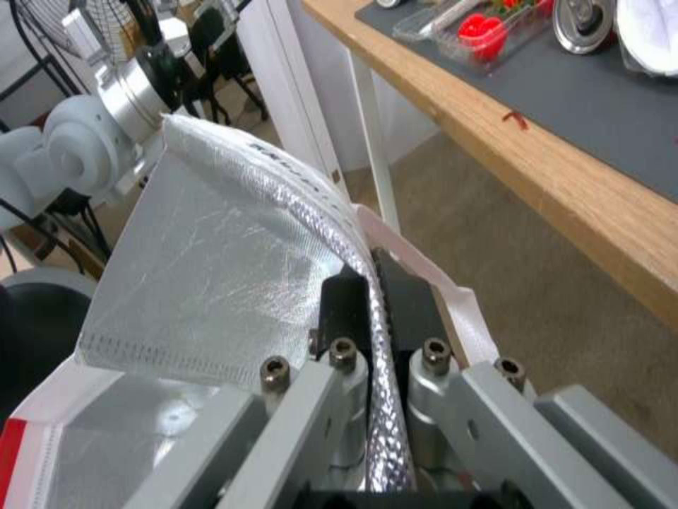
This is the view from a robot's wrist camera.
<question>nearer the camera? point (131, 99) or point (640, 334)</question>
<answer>point (131, 99)</answer>
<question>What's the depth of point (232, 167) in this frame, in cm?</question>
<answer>around 16.2 cm</answer>
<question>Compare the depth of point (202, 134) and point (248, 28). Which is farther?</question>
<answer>point (248, 28)</answer>
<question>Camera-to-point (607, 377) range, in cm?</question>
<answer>around 81.9 cm</answer>
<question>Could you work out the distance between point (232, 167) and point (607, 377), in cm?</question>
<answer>around 98.9 cm</answer>
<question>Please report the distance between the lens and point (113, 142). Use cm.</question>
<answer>around 43.6 cm</answer>
